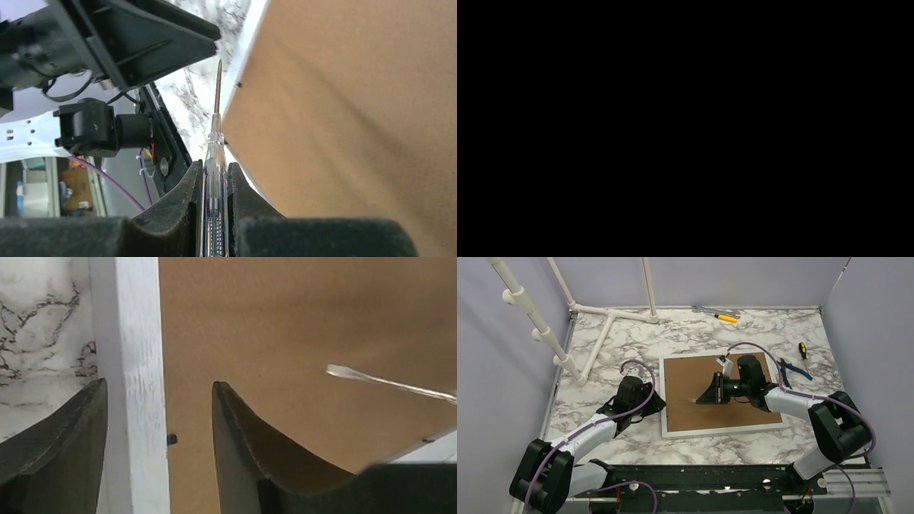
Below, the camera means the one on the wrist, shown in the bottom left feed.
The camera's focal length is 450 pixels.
Is the white rail at (122, 261) positioned less than 0.1 m from the arm's fingertips?
[a] No [b] Yes
-> [b]
